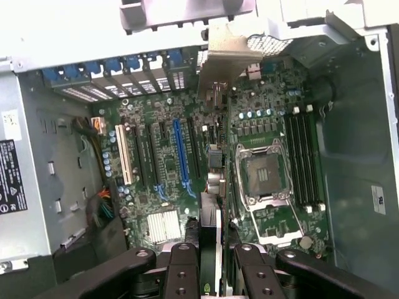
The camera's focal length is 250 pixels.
quick q: the open processor socket at x=262, y=175 under 90cm from the cam? Answer: yes
How far back from the lens is the black card at x=211, y=218? (Unit: centimeters) Answer: 13.4
What depth would a depth sensor at the camera report for the spot at x=85, y=185? (Unit: centimeters) Answer: 31.0
From the camera, how far is the spot at x=44, y=153? (Unit: centimeters) Answer: 23.5
How far off is the black card at x=211, y=218 from the spot at x=250, y=278? (Unit: centimeters) Answer: 5.4
What's the range from the camera to the spot at x=250, y=278? (Unit: centimeters) Answer: 8.1
please estimate depth for the spot at x=51, y=20
(Unit: centimeters) Answer: 37.0
